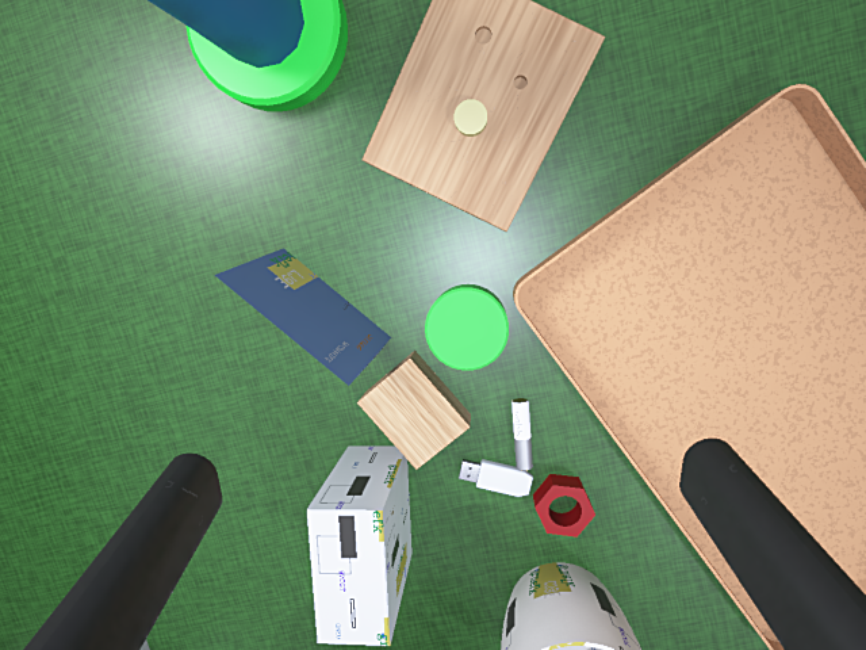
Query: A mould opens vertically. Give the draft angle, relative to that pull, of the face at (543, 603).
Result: About 4 deg
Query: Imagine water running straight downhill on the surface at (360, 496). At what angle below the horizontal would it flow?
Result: About 90 deg
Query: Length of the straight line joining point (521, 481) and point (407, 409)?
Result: About 3.5 in
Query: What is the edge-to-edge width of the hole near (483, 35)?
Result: About 0.4 in
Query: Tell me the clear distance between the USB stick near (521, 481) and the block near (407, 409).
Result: About 0.8 in
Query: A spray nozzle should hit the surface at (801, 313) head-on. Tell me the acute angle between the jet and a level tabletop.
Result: About 90 deg
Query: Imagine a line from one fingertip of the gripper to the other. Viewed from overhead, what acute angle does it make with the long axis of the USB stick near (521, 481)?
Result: About 14 deg
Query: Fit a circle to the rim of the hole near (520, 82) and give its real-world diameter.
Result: About 0.3 in
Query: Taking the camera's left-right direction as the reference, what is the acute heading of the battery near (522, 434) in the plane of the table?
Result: About 85 deg
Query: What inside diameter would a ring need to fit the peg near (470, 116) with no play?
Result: About 0.7 in
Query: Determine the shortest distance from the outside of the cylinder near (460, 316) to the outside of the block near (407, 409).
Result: About 0.5 in
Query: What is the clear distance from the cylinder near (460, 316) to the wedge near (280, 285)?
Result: About 1.0 in
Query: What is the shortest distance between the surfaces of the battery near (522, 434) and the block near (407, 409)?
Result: About 1.0 in
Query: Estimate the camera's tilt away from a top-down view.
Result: About 11 deg
